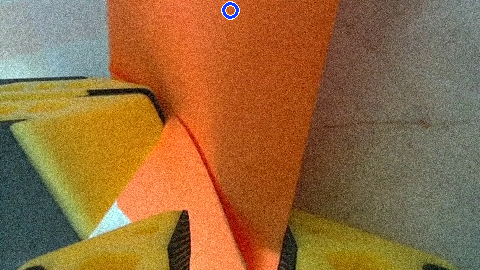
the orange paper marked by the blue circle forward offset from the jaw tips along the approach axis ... 16 mm.
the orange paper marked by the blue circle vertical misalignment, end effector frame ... 53 mm up.
